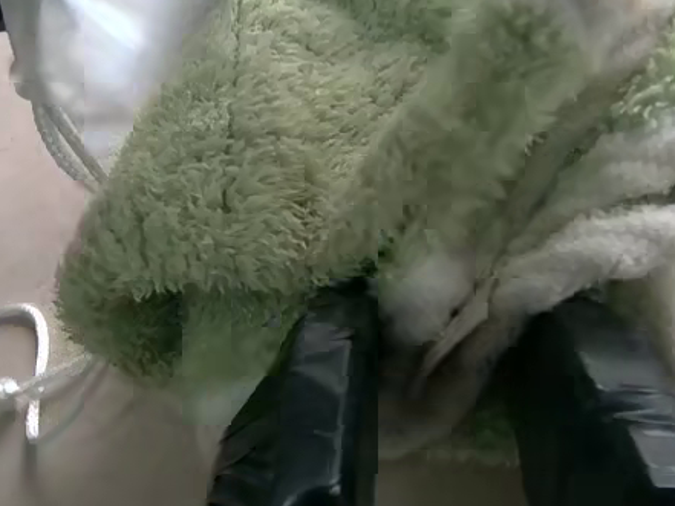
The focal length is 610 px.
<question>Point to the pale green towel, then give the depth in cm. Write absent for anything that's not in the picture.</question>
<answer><394, 145>, 7.9 centimetres</answer>
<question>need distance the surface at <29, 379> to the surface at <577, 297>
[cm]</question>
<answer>14.8</answer>
